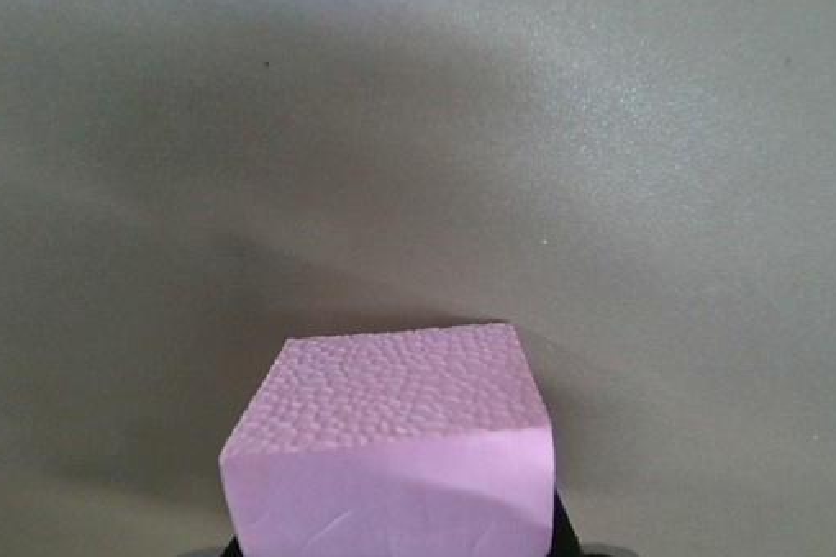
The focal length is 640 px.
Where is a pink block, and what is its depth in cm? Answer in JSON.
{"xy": [389, 459], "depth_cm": 10.6}
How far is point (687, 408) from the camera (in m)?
0.171
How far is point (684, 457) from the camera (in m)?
0.175
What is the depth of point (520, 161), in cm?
15.2
